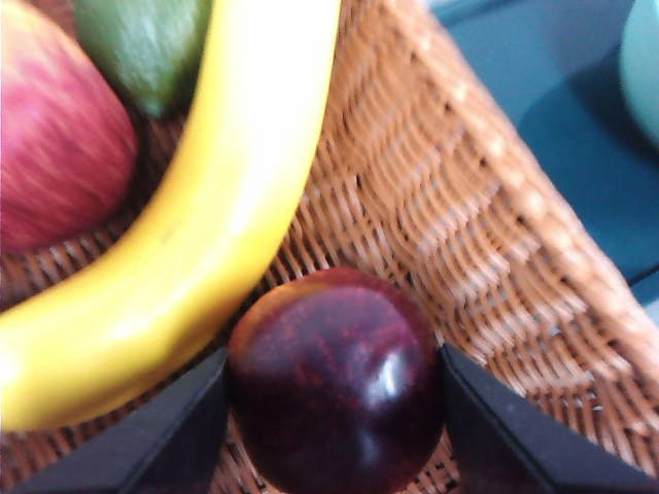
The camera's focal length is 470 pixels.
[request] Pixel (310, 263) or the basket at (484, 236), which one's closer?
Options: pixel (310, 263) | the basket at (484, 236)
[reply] the basket at (484, 236)
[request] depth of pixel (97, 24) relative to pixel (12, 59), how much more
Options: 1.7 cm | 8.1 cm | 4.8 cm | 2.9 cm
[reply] 2.9 cm
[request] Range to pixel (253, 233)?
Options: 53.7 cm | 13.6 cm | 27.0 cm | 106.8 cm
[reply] 13.6 cm
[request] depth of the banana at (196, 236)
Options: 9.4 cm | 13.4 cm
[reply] 13.4 cm
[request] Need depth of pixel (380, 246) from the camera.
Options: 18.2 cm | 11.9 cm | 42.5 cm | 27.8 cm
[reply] 18.2 cm
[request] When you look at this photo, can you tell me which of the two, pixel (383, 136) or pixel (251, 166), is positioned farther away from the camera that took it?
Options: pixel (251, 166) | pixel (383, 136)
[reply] pixel (383, 136)
